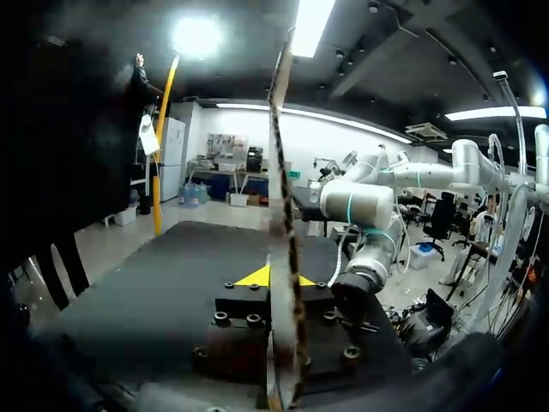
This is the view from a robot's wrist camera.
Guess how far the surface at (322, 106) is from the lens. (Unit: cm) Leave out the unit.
419.1
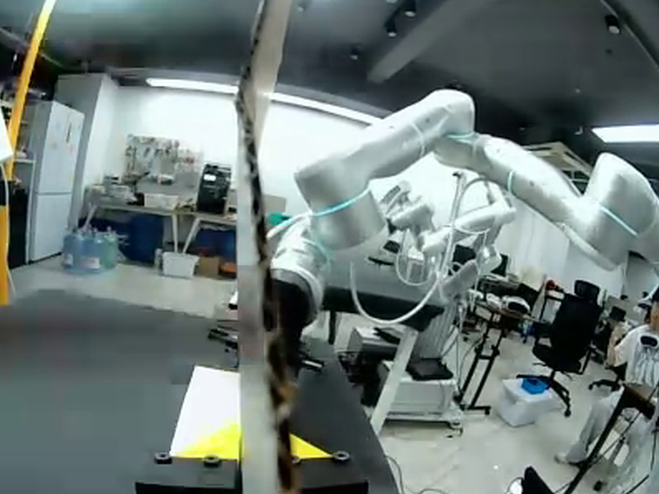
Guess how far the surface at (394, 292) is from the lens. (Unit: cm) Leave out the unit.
149.8
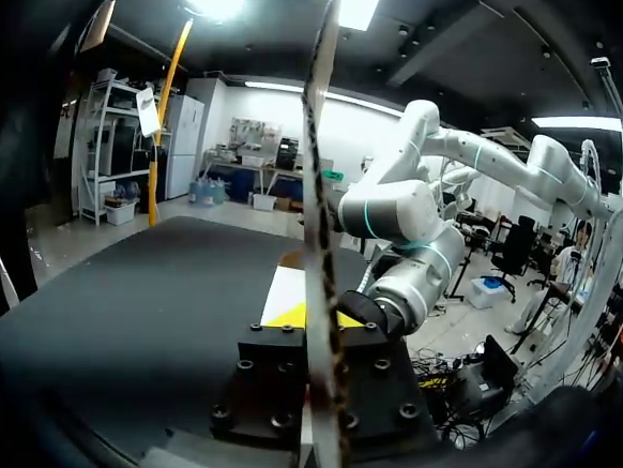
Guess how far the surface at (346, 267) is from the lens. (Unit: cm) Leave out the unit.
60.5
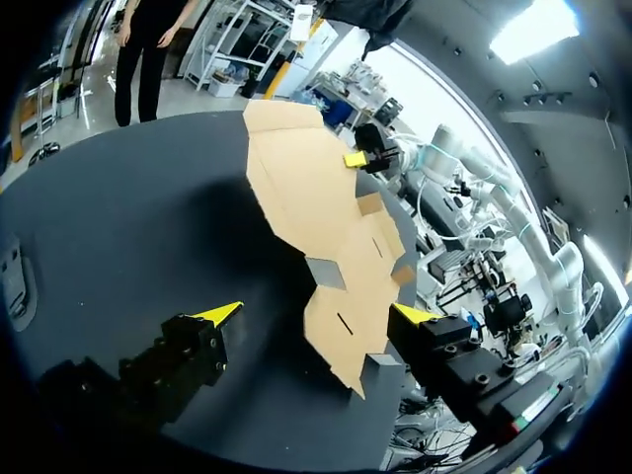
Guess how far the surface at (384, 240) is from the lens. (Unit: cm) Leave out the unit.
41.0
